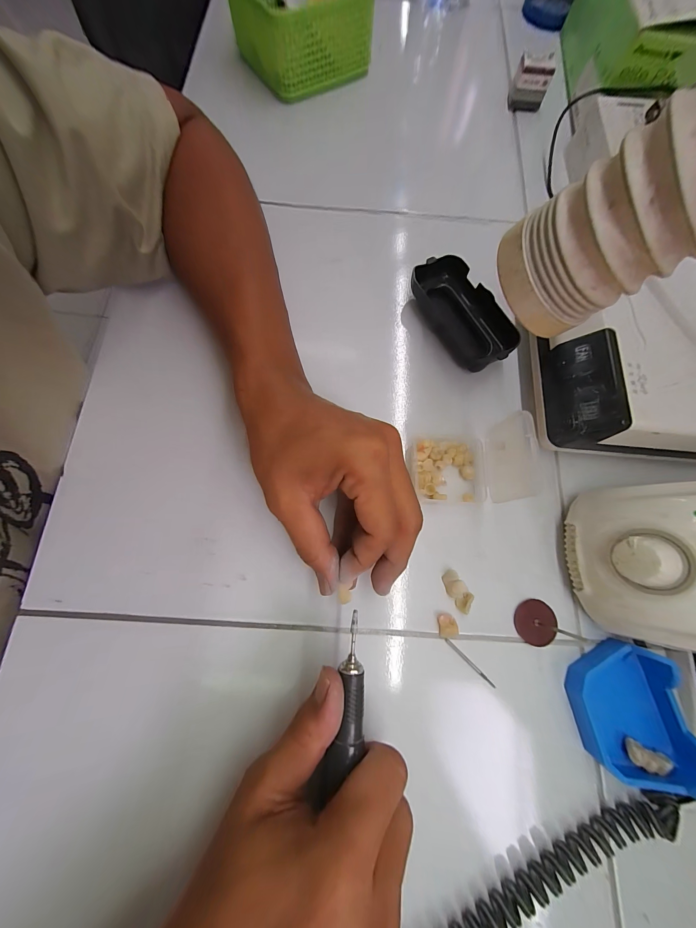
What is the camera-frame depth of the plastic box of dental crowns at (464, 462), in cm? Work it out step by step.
Opposite edges: (412, 482), (538, 451)
Real size parallel to the image plane ≈ 9.5 cm
Size in the image = sqrt((538 - 412)^2 + (482 - 451)^2) = 130 px
Focal length ≈ 300 px
Distance from the camera = focal length * real size / size in the image = 300 * 9.5 / 130 = 21.9 cm
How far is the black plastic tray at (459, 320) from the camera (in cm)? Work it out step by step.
Opposite edges: (427, 259), (500, 361)
Real size parallel to the image plane ≈ 11.3 cm
Size in the image = sqrt((500 - 427)^2 + (361 - 259)^2) = 125 px
Distance from the camera = focal length * real size / size in the image = 300 * 11.3 / 125 = 27.1 cm
